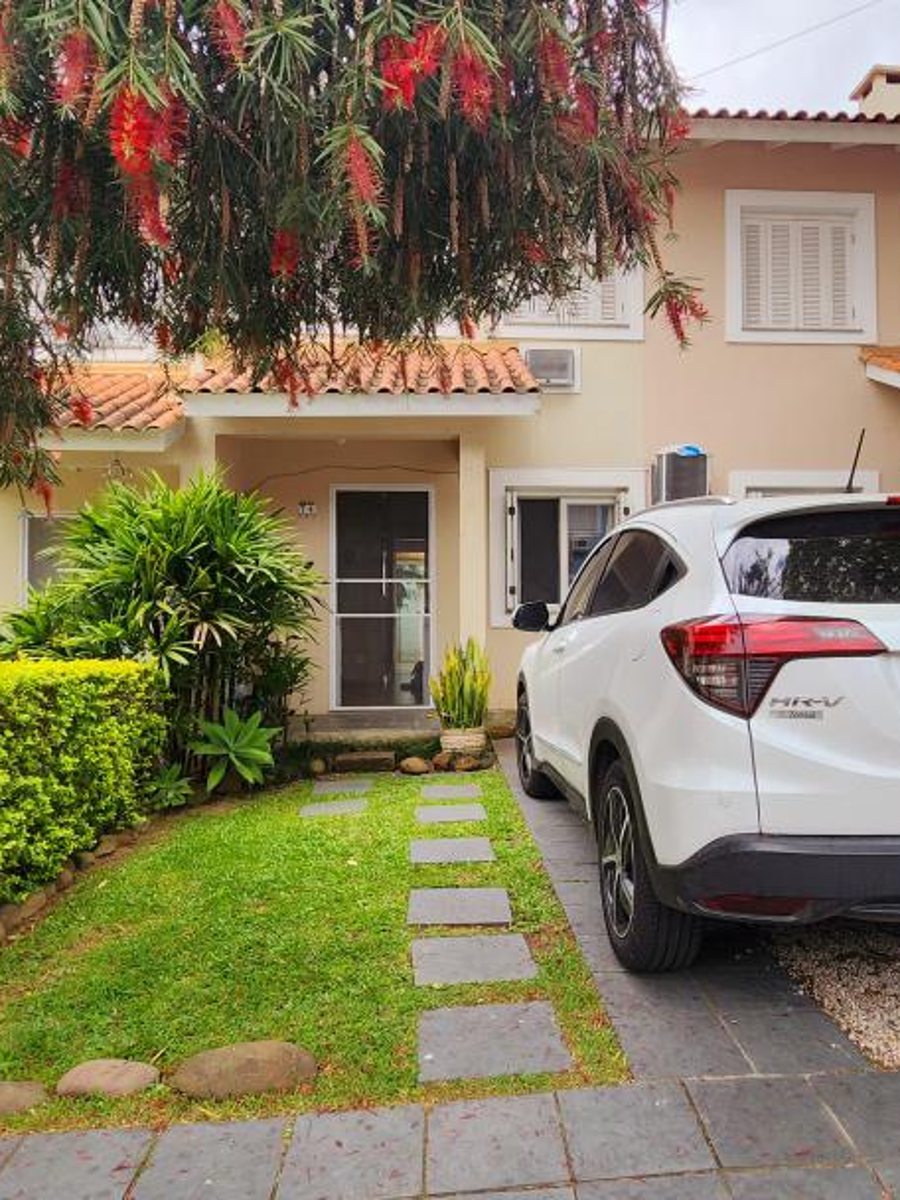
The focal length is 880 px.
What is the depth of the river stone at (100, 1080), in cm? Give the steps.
Edge pixels: (59, 1080), (159, 1079)
Actual size ≈ 28.2 cm
Size in pixels = √((159 − 59)² + (1080 − 1079)²) = 100 px
Distance = focal length × actual size / size in pixels = 880 × 28.2 / 100 = 248.2 cm
